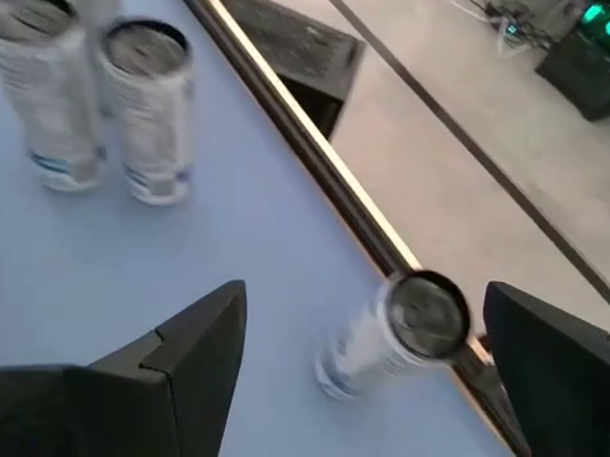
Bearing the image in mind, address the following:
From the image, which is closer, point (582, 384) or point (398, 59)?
point (582, 384)

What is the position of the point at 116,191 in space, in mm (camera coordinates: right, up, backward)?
(-173, 34, -389)

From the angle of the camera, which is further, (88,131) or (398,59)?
(398,59)

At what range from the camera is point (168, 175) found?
35.3cm

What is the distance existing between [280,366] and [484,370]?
185 mm

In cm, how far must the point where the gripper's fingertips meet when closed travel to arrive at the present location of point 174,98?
23.2

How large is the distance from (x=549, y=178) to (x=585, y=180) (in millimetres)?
228

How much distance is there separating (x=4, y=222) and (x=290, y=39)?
31.23 inches

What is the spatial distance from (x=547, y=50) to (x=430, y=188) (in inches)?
59.88

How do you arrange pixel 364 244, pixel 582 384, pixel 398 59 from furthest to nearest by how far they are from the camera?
pixel 398 59
pixel 364 244
pixel 582 384

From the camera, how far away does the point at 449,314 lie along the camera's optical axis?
0.231 metres

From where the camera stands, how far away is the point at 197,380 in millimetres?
73

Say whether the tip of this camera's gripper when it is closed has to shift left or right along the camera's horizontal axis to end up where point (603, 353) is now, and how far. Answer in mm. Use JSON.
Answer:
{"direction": "right", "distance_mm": 31}

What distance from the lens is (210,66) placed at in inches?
19.34

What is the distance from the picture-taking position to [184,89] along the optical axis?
0.935 feet

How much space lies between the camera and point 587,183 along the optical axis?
1897mm

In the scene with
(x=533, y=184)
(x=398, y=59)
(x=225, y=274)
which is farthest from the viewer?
(x=398, y=59)

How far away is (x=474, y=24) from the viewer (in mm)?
2373

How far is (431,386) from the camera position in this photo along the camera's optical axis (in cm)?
36.6

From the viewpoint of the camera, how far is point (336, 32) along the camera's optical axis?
101.8 centimetres

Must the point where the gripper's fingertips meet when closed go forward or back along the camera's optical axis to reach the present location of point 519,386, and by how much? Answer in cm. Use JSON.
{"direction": "back", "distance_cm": 2.3}

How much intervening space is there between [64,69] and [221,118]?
0.646ft

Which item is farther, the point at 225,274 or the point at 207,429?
the point at 225,274

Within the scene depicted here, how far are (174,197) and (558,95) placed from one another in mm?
2514

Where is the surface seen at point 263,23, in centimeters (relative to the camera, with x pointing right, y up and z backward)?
(-9.7, 48.9, -98.2)

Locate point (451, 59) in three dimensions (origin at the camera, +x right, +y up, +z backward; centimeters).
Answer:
(78.8, 91.0, -214.0)

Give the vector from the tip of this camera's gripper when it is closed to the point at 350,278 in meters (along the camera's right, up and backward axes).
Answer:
(0.026, -0.031, -0.292)
